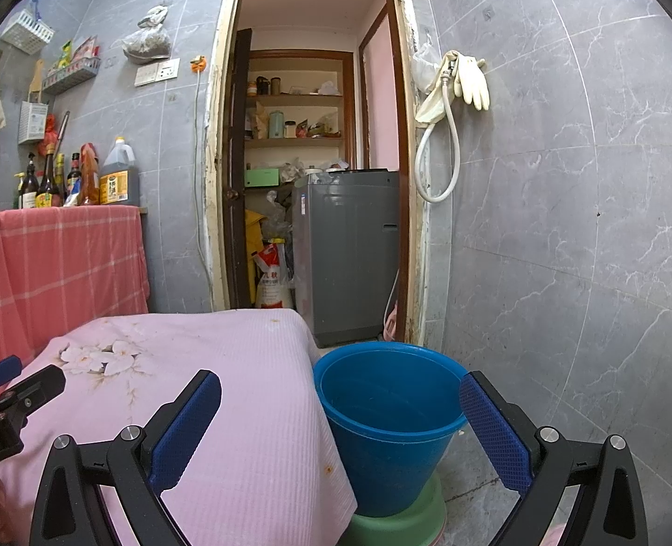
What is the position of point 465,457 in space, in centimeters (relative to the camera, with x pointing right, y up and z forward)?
(35.0, -48.8, 59.3)

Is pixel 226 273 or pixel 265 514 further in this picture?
pixel 226 273

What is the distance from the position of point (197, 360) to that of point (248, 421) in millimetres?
133

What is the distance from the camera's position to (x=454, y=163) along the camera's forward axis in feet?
2.948

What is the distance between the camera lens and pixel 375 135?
5.789 ft

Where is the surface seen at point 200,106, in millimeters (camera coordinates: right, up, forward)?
(-443, 554, 749)

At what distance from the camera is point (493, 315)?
780 millimetres

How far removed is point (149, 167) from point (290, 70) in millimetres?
1825

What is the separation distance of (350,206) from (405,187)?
1.081 ft

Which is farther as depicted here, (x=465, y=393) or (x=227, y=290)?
(x=227, y=290)

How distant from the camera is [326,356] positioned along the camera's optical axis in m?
0.488

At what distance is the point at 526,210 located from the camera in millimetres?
619

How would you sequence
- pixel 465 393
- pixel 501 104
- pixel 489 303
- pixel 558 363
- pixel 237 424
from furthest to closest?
pixel 489 303 → pixel 501 104 → pixel 558 363 → pixel 237 424 → pixel 465 393

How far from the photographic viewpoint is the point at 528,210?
614mm

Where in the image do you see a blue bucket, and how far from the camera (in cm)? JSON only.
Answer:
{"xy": [388, 412], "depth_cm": 55.9}

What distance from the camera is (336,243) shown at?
4.320 feet

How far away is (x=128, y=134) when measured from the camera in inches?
27.44

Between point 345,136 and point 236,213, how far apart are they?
108.0cm
